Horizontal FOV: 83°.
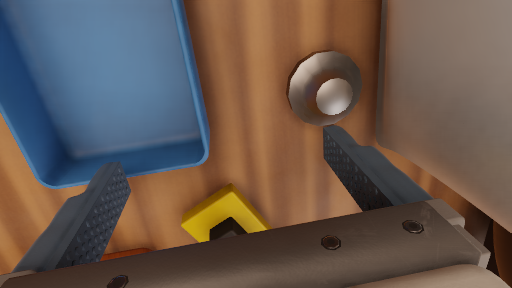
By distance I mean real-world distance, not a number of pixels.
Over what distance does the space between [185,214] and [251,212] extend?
5.3 centimetres

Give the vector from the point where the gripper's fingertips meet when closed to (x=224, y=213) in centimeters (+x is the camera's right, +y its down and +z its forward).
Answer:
(-0.8, 4.5, 5.9)

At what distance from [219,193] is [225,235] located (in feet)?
0.104

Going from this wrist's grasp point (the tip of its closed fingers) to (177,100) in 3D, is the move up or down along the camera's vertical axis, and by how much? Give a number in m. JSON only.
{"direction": "up", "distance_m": 0.037}

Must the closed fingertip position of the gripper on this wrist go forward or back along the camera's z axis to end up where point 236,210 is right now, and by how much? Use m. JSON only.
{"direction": "forward", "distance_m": 0.060}

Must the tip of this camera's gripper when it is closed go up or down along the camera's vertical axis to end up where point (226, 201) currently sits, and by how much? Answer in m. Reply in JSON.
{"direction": "down", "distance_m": 0.035}

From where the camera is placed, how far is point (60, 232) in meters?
0.105

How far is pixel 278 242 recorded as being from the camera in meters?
0.072

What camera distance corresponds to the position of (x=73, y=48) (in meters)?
0.172

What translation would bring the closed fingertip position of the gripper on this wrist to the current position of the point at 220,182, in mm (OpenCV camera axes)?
(-11, 22, 64)

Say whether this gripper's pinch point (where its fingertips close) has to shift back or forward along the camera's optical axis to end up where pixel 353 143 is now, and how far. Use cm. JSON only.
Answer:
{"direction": "back", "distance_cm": 2.3}

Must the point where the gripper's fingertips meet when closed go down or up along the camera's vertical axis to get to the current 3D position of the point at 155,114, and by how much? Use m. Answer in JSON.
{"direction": "up", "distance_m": 0.028}

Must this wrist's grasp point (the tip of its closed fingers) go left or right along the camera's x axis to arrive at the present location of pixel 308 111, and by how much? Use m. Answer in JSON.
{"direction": "right", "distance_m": 0.052}

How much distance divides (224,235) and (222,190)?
1.32 inches

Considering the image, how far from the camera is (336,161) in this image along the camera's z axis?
149mm

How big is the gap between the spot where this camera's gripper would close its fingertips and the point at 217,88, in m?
0.057

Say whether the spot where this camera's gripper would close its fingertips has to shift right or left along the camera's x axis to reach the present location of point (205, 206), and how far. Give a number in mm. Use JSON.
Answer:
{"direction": "left", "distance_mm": 22}

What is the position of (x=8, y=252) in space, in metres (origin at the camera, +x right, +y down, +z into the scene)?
(-0.195, 0.086, 0.229)

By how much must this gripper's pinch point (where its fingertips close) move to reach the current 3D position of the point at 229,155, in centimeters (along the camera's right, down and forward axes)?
(-0.4, 0.0, 5.5)

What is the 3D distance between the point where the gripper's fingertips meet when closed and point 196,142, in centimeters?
4.6
